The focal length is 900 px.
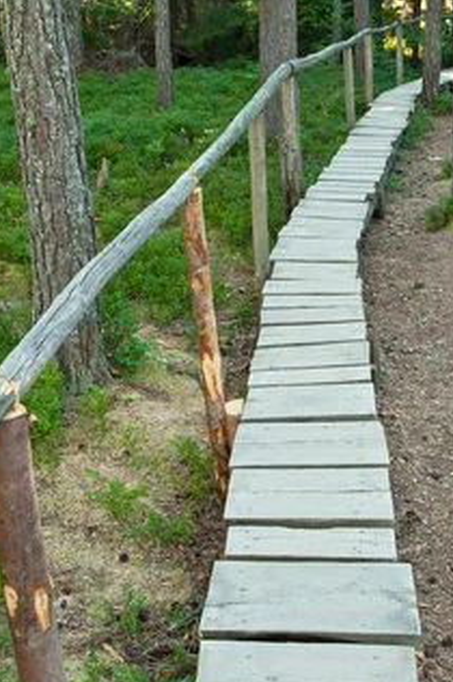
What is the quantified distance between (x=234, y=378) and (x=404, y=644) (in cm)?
346

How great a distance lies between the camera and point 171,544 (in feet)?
14.9

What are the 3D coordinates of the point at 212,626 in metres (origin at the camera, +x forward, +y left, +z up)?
(3.14, 0.05, -1.00)

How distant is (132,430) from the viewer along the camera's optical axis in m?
5.52

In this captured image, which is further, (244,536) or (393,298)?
(393,298)

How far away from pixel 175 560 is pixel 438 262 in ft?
16.5

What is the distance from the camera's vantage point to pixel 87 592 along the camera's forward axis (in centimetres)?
421

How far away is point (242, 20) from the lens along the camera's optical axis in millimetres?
24044

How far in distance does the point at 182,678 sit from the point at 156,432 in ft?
6.85

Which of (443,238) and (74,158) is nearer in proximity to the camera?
(74,158)

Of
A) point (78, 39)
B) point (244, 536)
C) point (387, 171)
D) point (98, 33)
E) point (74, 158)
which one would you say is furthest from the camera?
point (98, 33)

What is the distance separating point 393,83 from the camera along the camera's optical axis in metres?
20.4

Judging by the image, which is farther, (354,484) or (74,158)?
(74,158)

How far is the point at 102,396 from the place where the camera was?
569 centimetres

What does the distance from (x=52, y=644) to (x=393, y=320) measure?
5.49m

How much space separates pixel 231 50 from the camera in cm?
2499

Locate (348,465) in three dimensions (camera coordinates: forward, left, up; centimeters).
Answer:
(407, -56, -57)

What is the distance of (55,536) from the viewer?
4.59m

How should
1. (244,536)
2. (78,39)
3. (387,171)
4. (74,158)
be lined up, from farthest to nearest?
(78,39), (387,171), (74,158), (244,536)

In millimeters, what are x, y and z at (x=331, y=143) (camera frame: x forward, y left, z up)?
(12518, -1469, 2757)

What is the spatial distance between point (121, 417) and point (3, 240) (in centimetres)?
290

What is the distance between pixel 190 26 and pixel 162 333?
20.0m

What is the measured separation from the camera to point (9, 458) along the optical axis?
2.12 meters
